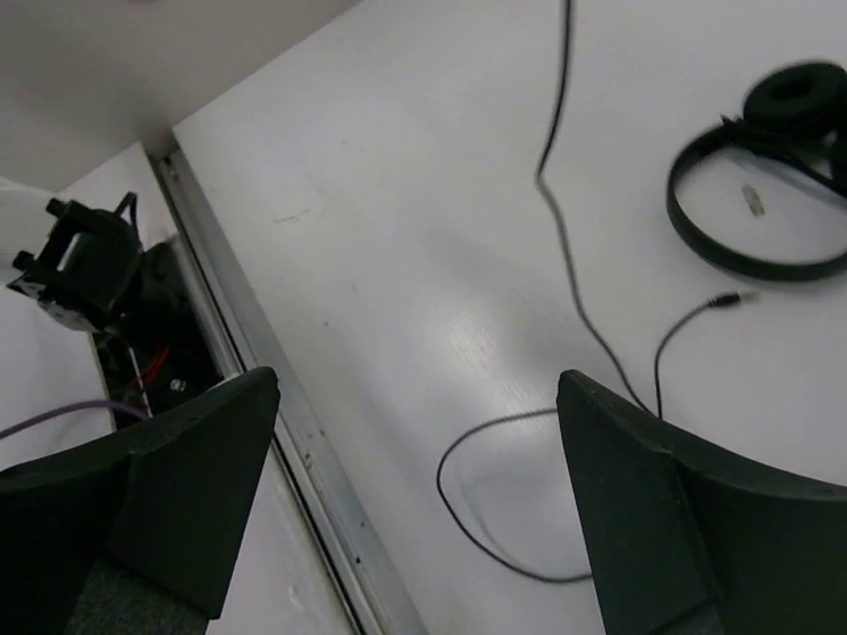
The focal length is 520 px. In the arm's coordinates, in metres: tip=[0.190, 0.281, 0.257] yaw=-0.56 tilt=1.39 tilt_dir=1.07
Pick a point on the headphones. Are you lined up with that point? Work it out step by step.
Headphones: pixel (796, 109)
Where the gripper would land if lowered vertically: (525, 508)
Error right in the picture ≈ 0.225 m
Error up in the picture ≈ 0.260 m
Picture right, in the arm's axes = (cos(yaw), sin(yaw)) = (cos(-0.56), sin(-0.56)) = (0.847, -0.531)
Picture up, in the arm's axes = (-sin(yaw), cos(yaw)) = (0.531, 0.847)
Move = error right × picture right + error up × picture up = 0.225 × (0.847, -0.531) + 0.260 × (0.531, 0.847) = (0.329, 0.101) m
New position = tip + move = (0.190, 0.281) + (0.329, 0.101) = (0.519, 0.382) m
Length of the move = √(0.329² + 0.101²) = 0.344 m
Lined up (within 0.02 m)? 0.344 ≥ 0.02, so no
